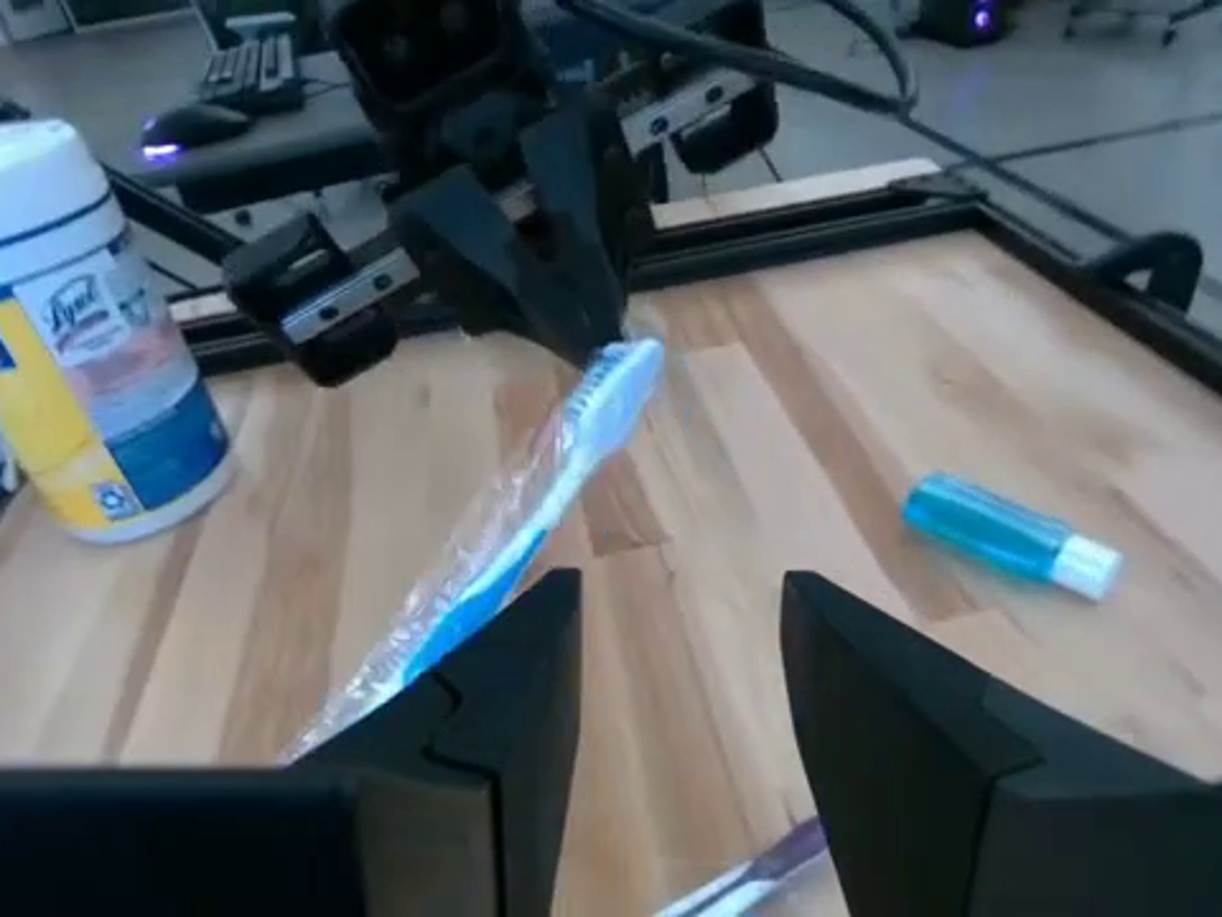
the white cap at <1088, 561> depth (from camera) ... 0.35 meters
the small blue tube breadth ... 0.03 meters
